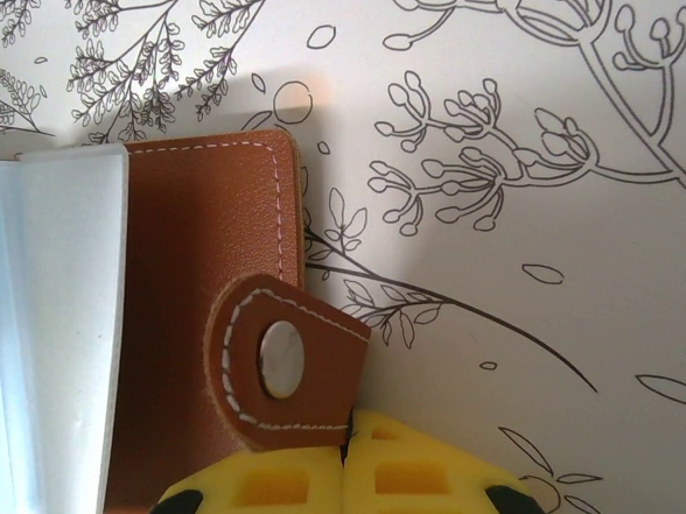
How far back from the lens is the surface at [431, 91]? approx. 8.4 cm
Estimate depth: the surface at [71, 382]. approx. 8.7 cm
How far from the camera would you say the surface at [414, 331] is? approx. 8.9 cm
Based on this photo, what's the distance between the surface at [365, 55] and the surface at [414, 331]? approx. 5.4 cm
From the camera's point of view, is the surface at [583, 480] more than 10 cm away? no
